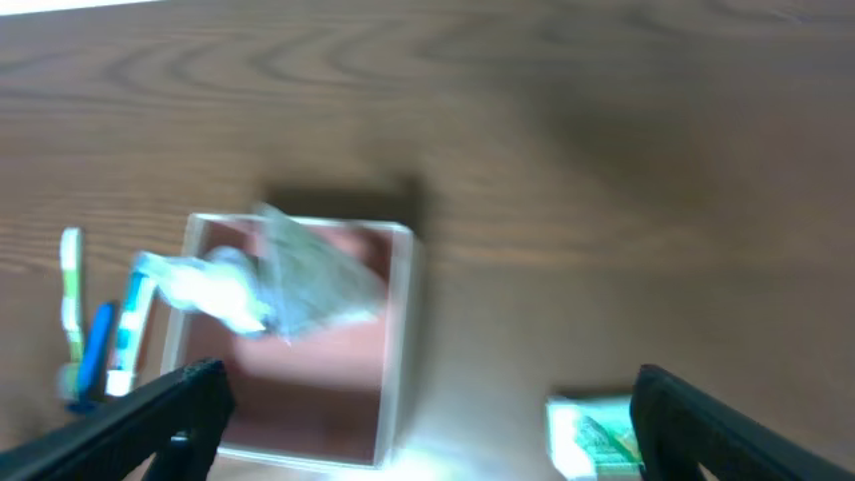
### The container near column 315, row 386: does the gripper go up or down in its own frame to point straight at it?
Down.

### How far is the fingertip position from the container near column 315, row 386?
36.9 cm.

